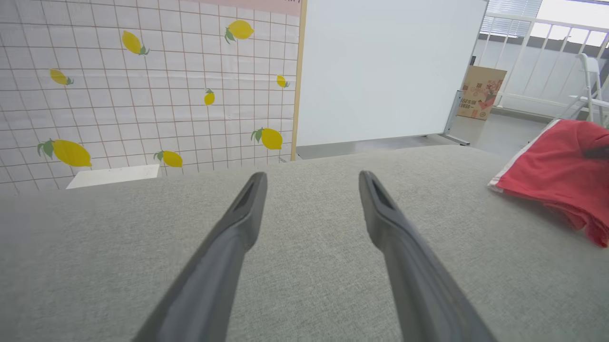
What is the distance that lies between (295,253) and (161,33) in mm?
681

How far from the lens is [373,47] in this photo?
100.2cm

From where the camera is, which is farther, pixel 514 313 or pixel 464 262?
pixel 464 262

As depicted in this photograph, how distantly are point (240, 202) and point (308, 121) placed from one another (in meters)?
0.97

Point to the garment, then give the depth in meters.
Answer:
(556,171), 0.318 meters

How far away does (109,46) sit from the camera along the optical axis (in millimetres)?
562

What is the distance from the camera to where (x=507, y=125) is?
216.0 cm

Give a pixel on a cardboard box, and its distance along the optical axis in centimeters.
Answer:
(480, 92), 215.7 centimeters

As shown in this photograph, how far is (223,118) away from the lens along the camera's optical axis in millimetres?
757

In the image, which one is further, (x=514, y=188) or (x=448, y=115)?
(x=448, y=115)

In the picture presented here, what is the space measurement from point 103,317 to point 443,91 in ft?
5.17

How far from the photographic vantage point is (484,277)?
0.19 meters

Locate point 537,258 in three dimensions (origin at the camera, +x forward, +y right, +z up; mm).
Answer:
(218, 234, -97)

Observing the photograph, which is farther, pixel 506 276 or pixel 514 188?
pixel 514 188

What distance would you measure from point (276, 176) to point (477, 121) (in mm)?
2597

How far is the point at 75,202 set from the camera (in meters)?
0.23

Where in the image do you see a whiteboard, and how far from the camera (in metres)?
(380, 71), 1.073 metres

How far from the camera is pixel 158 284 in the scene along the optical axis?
0.16 meters

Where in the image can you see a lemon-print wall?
(142, 85)

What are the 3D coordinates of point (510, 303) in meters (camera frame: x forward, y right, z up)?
(0.173, 0.164, -0.113)

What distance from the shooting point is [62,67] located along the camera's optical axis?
1.774 ft
